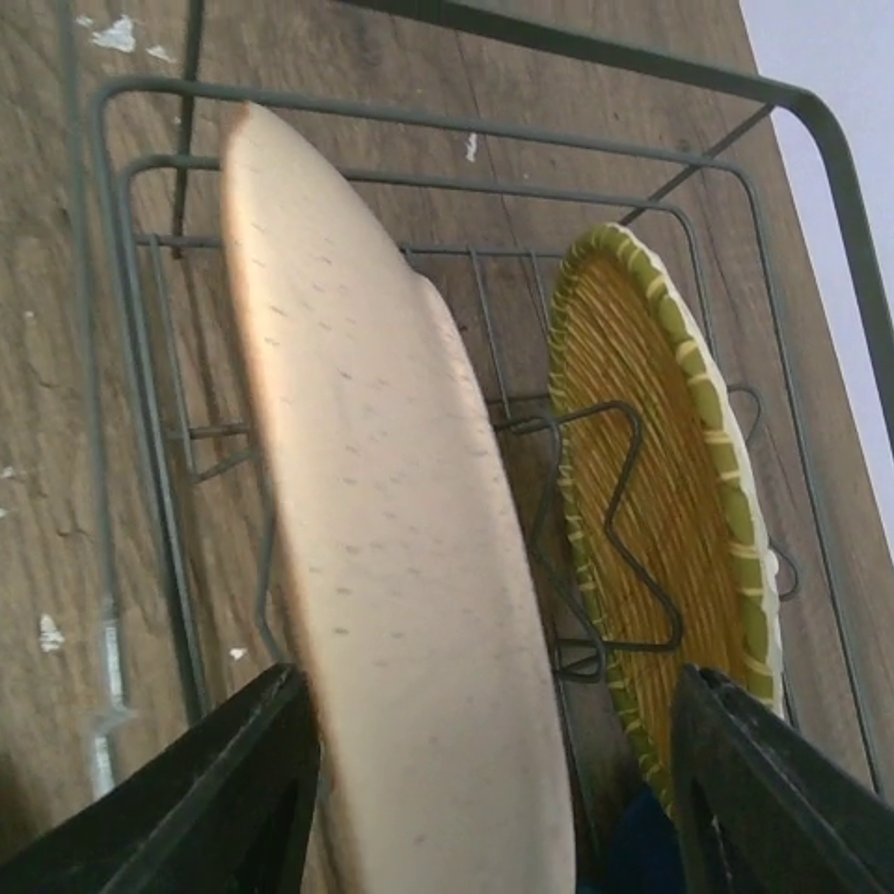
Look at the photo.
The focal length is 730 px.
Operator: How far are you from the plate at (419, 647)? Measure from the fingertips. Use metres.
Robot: That's about 0.021 metres.
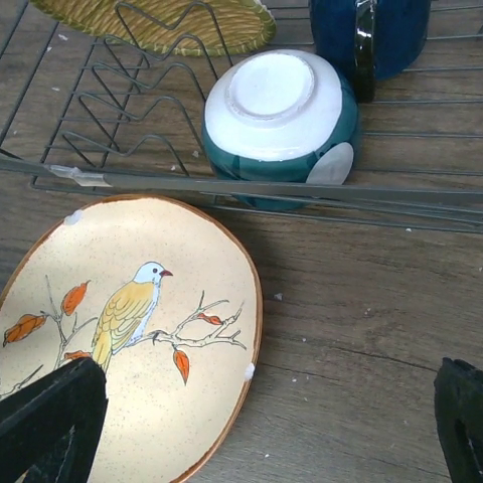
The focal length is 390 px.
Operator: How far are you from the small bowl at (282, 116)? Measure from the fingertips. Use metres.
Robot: That's about 0.181 metres.
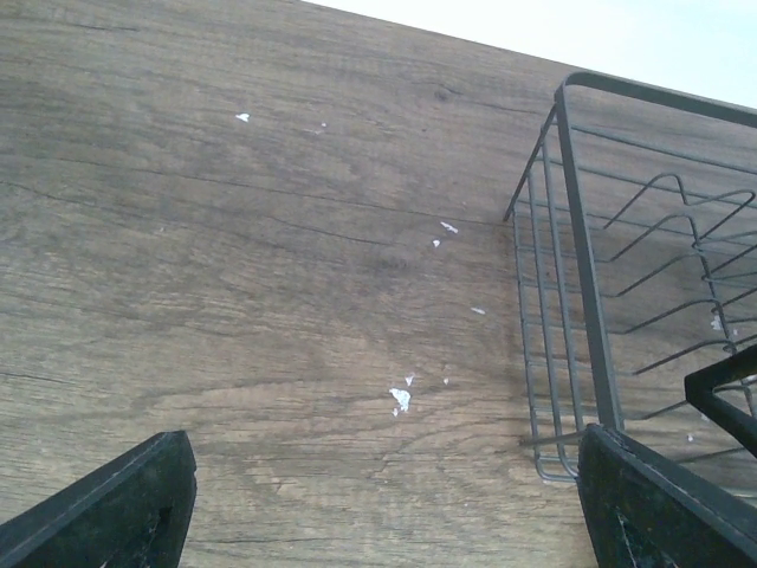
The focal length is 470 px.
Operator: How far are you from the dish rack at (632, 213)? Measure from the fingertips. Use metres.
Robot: That's about 0.398 metres.
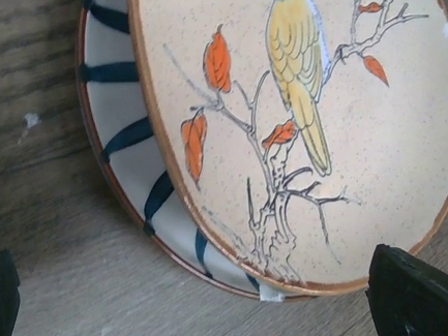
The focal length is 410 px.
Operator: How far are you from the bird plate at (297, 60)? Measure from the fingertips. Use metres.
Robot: That's about 0.128 metres.
